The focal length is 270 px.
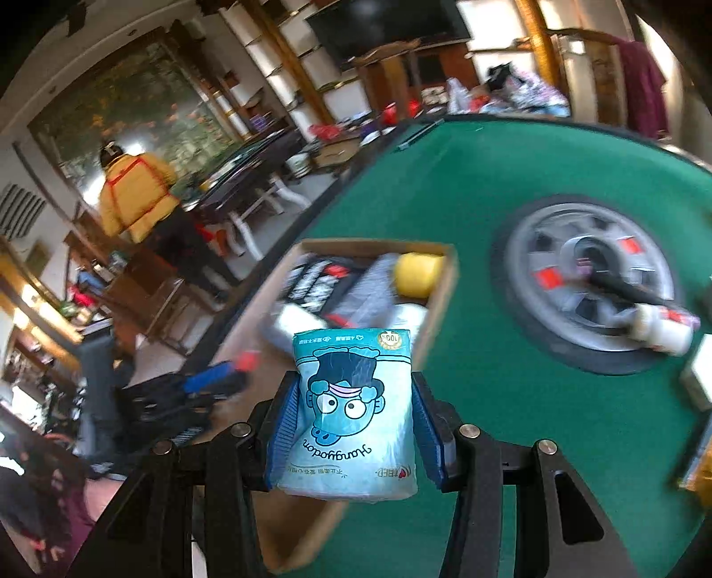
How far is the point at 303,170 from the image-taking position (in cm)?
277.3

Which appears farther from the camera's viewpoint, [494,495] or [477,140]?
[477,140]

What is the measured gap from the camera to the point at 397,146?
0.51 meters

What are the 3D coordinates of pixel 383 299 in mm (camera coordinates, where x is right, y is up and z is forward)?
(29, 7, 253)

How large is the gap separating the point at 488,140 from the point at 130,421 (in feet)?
2.05

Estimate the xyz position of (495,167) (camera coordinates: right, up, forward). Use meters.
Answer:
(0.219, 0.213, 0.337)

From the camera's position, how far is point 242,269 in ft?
6.99

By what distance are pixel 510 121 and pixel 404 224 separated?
406 millimetres

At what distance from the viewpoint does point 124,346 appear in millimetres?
2353

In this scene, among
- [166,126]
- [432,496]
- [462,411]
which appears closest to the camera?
[432,496]

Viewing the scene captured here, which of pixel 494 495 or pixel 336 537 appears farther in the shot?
pixel 336 537

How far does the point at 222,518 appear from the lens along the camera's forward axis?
0.144 ft

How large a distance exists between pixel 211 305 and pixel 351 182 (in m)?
1.54

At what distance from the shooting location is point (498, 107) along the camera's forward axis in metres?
1.21

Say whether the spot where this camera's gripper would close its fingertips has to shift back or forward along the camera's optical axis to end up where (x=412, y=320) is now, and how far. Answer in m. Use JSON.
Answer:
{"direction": "forward", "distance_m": 0.080}

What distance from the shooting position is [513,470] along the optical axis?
62 mm

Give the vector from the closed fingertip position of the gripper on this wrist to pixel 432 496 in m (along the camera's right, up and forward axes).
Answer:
(0.056, -0.098, 0.024)

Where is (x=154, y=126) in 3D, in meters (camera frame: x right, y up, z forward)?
(-2.125, 1.945, 1.856)

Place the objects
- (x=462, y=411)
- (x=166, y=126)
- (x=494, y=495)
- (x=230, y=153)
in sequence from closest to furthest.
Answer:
1. (x=494, y=495)
2. (x=462, y=411)
3. (x=166, y=126)
4. (x=230, y=153)

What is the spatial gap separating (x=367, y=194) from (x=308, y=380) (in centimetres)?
39.4

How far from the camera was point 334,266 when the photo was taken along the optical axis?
28.7 centimetres

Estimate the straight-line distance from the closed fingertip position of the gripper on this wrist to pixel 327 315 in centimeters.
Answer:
13.5

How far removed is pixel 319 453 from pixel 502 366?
0.16 metres

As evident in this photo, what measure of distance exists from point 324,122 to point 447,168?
2.74 metres

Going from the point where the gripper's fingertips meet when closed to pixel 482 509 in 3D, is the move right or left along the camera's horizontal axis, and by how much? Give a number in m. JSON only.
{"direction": "right", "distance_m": 0.030}

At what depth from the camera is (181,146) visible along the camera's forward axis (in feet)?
7.21

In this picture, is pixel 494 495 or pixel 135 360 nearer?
pixel 494 495
